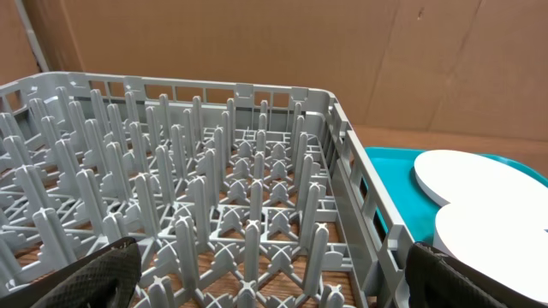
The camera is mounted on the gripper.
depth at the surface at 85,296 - 6.8 centimeters
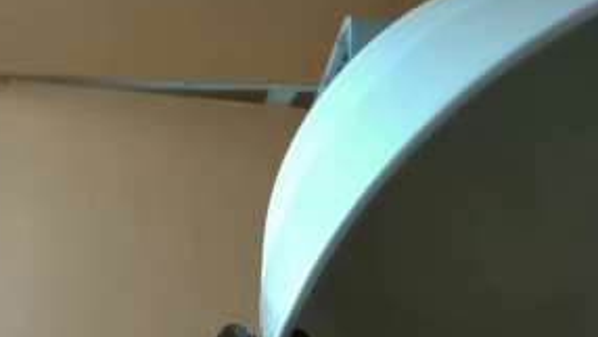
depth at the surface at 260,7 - 89.1 centimeters
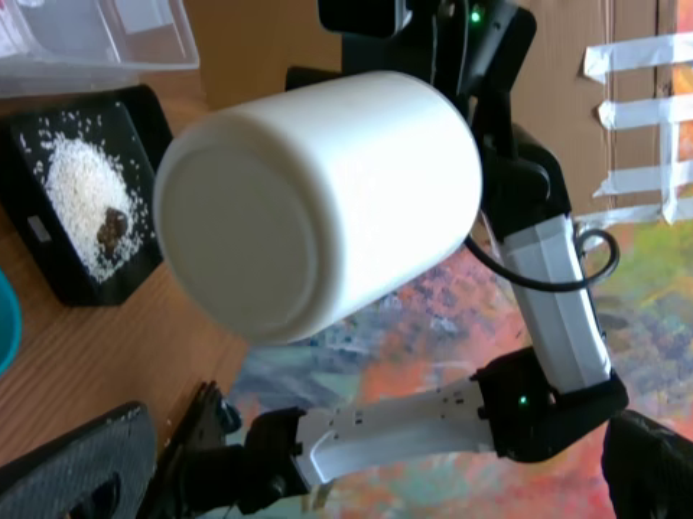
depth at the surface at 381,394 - 120.5 centimeters
